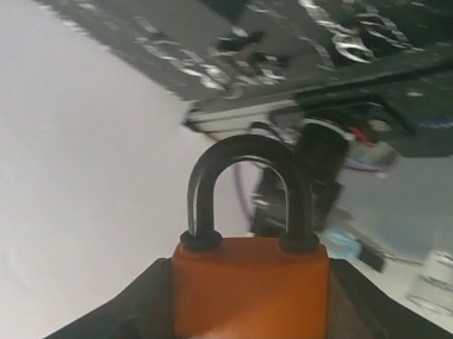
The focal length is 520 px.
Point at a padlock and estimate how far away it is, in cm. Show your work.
Pixel: (250, 281)
Endpoints: (173, 267), (329, 269)
Size in the image = sqrt((329 - 173)^2 + (269 - 267)^2) = 156 px
Real size ≈ 4.0 cm
Distance from the camera = focal length * real size / size in the image = 520 * 4.0 / 156 = 13.3 cm
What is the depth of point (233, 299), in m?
0.134
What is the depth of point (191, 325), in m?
0.136
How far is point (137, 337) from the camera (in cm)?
9.5
